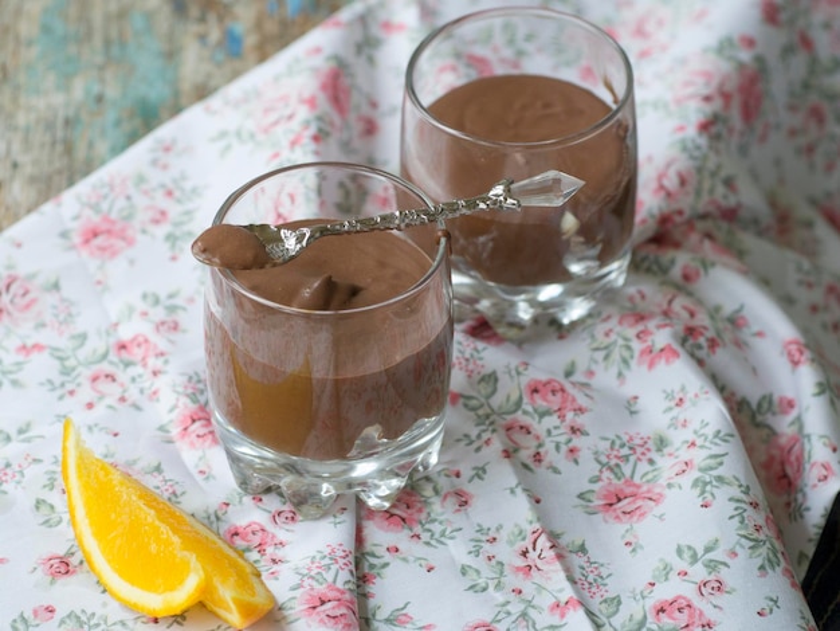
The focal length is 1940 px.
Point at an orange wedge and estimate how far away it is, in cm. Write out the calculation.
Pixel: (153, 545)
Opposite edges: (62, 475), (255, 620)
Apparent size = √((255 - 62)² + (620 - 475)²) = 241 px
True size ≈ 7.3 cm
Distance from the camera = focal length × true size / apparent size = 1940 × 7.3 / 241 = 58.8 cm
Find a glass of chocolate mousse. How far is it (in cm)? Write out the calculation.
Pixel: (329, 340)
Opposite edges: (324, 512), (329, 163)
Apparent size = √((329 - 324)² + (512 - 163)²) = 349 px
True size ≈ 10.7 cm
Distance from the camera = focal length × true size / apparent size = 1940 × 10.7 / 349 = 59.5 cm
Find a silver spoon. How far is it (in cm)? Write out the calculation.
Pixel: (401, 219)
Opposite edges: (197, 257), (581, 181)
Apparent size = √((581 - 197)² + (257 - 181)²) = 391 px
True size ≈ 12.3 cm
Distance from the camera = focal length × true size / apparent size = 1940 × 12.3 / 391 = 61.0 cm
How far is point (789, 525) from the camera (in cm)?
66.3
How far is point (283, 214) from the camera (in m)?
0.647
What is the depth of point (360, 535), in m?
0.622
